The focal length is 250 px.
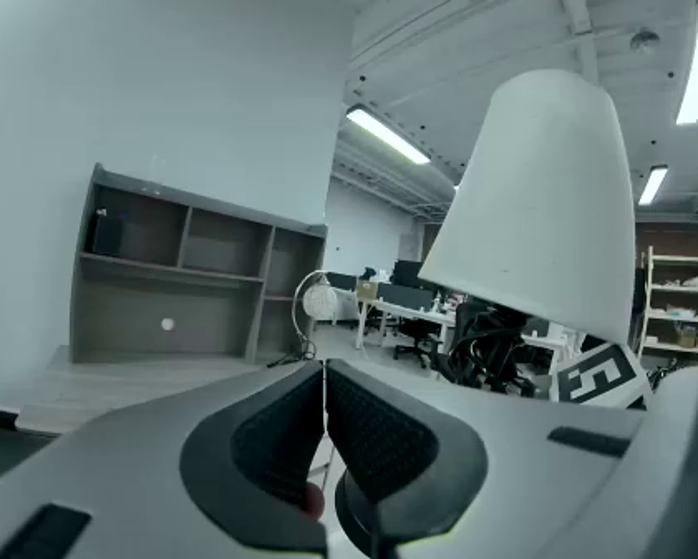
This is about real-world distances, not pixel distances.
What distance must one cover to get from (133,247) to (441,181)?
4435 mm

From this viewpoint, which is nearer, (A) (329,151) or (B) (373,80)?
(A) (329,151)

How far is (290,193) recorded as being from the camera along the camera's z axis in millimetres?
1062

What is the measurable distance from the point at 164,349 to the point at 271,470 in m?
0.983

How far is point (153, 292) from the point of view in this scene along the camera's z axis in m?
0.736

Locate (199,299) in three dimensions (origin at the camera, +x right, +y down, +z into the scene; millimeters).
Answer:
(-562, 88, 858)

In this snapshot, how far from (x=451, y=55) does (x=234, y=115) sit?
1.914 metres

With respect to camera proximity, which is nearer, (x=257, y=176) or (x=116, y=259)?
(x=116, y=259)

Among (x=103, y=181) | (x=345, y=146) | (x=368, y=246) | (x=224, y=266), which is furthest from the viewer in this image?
(x=368, y=246)

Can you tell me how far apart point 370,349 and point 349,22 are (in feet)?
12.344

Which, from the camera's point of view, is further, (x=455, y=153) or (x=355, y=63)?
(x=455, y=153)

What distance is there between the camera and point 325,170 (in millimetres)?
1180

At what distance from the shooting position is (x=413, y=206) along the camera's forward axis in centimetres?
481.7

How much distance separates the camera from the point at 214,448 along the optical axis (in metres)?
0.052

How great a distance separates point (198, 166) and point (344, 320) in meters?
4.475

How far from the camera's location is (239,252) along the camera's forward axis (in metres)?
0.936

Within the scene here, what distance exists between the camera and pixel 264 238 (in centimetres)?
91.7

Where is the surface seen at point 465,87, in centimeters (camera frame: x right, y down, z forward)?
(114.9, -176.6, 185.8)

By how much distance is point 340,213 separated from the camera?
13.937 feet

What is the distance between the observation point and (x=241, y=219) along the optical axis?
34.11 inches

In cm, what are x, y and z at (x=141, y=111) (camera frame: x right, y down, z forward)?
(-72.5, -57.2, 58.2)

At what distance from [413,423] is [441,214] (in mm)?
5563

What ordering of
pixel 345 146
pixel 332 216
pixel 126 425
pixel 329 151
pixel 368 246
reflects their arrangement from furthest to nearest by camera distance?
pixel 368 246 → pixel 332 216 → pixel 345 146 → pixel 329 151 → pixel 126 425
